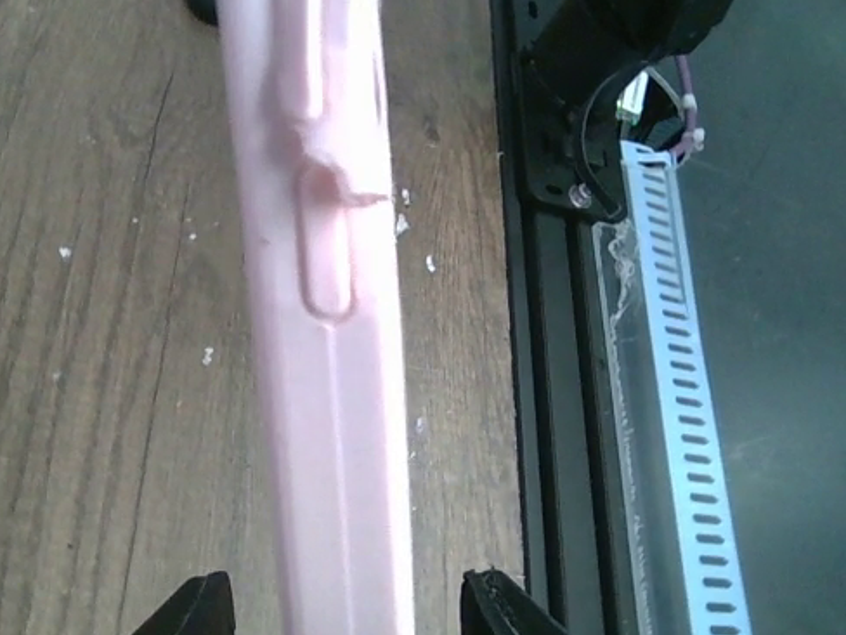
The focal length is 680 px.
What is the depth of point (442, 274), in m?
0.36
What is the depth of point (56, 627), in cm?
25.0
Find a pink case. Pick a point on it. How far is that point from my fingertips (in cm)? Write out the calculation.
Where the fingertips would meet: at (347, 614), depth ~ 9.5 cm
Pink case: at (295, 6), depth ~ 5.0 cm
Ahead = object depth - fingertip depth = 5.0 - 9.5 = -4.5 cm
Right of the fingertips ~ -0.4 cm
Down from the fingertips ~ -6.1 cm
Distance = sqrt(ahead**2 + right**2 + down**2) = sqrt((-4.5)**2 + (-0.4)**2 + (-6.1)**2) = 7.6 cm
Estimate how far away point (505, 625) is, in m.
0.07
